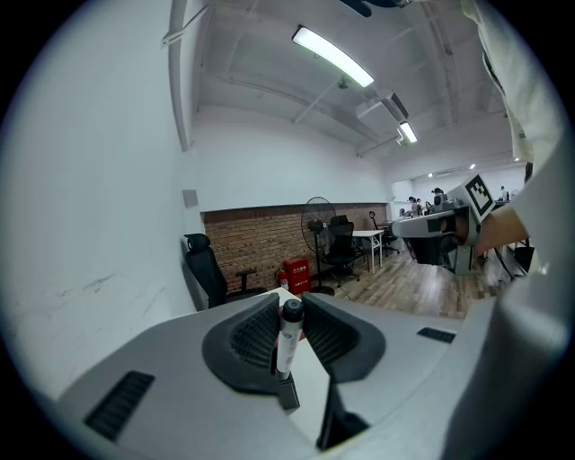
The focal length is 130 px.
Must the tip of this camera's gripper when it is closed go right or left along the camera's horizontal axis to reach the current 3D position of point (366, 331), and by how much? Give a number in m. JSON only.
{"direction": "right", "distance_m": 0.032}

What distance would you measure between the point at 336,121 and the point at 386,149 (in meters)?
2.684

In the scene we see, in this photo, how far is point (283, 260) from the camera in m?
2.160

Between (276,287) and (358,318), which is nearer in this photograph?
(358,318)

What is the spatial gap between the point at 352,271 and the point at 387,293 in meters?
0.970

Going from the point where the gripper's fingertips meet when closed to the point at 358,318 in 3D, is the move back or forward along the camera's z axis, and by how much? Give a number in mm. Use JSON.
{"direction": "back", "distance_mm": 48}

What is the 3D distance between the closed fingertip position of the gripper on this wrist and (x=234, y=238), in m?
1.856

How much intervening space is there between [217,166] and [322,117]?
7.500ft

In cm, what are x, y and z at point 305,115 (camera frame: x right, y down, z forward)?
(34.5, -221.7, 218.9)

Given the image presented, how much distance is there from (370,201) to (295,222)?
2.632m

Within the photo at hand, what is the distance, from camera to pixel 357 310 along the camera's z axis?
68 mm

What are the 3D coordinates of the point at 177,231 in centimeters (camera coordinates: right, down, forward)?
(-89.8, 2.3, 92.2)

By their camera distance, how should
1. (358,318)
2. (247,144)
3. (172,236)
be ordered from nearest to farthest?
(358,318)
(172,236)
(247,144)

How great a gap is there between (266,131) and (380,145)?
294.3 centimetres

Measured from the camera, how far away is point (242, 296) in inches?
49.50

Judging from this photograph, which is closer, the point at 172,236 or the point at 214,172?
the point at 172,236

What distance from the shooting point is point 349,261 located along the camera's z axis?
207.6 cm

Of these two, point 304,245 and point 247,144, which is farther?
point 304,245

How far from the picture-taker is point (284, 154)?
2.137 metres

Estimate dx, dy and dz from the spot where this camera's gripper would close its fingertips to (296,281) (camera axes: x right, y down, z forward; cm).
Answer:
(11.3, 77.9, 192.3)

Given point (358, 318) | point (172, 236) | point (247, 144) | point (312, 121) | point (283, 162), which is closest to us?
point (358, 318)

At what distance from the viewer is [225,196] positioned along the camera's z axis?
1.645 meters

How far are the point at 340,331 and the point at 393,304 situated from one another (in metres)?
1.981

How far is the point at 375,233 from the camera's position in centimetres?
231.9

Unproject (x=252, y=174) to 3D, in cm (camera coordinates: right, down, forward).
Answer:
(-51.1, -77.9, 185.1)

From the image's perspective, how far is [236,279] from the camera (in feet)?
5.819

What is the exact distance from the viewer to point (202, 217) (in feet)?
5.211
